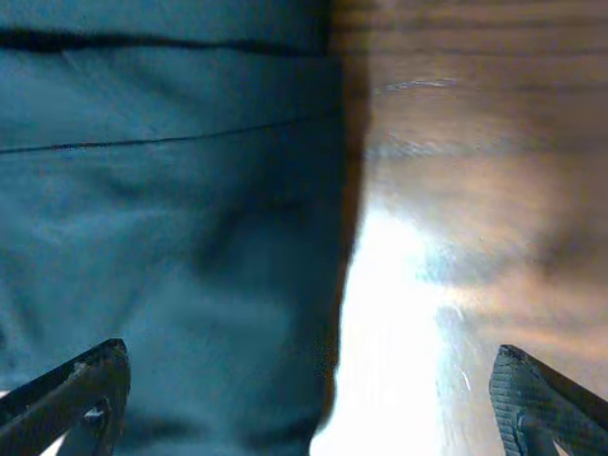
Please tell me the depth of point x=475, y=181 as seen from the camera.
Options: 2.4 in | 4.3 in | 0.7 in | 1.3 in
4.3 in

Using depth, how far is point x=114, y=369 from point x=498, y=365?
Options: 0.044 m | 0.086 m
0.086 m

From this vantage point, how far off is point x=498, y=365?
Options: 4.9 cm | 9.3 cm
9.3 cm

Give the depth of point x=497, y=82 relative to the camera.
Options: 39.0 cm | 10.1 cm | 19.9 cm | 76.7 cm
10.1 cm

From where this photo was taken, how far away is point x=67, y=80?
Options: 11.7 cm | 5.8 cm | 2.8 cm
11.7 cm

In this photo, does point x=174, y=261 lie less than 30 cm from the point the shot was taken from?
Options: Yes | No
Yes

